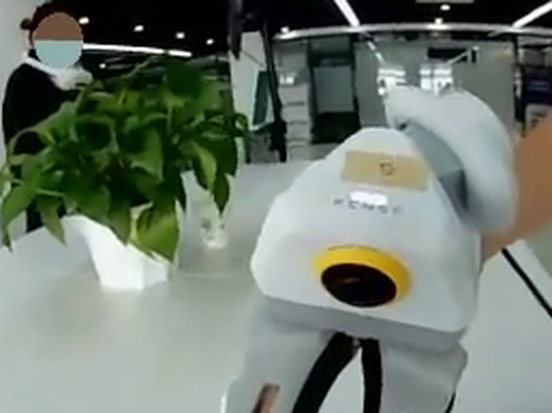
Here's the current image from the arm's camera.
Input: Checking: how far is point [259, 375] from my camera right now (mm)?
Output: about 162 mm
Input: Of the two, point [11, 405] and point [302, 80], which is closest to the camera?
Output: point [11, 405]
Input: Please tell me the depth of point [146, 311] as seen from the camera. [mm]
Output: about 574 mm
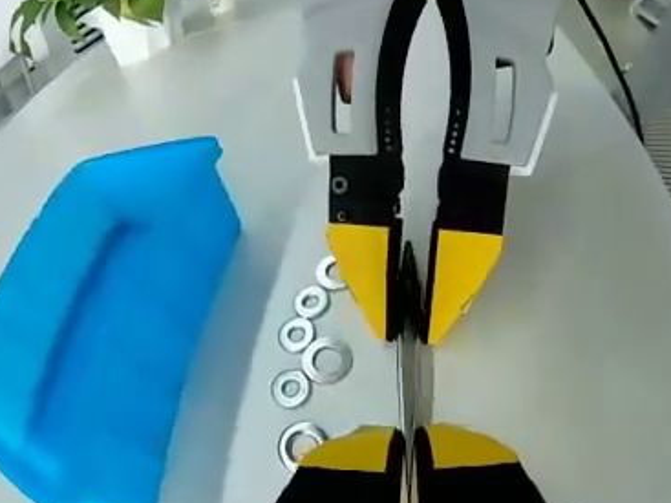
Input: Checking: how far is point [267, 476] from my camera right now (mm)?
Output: about 122 mm
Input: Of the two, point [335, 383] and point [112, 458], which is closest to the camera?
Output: point [112, 458]
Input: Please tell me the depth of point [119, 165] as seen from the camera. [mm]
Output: about 191 mm
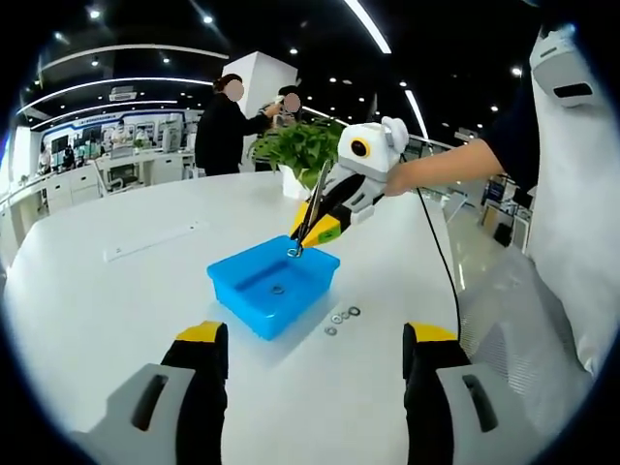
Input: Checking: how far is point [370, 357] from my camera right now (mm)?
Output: about 213 mm
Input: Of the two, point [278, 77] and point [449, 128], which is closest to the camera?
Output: point [278, 77]
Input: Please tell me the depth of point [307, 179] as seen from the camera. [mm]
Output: about 697 mm
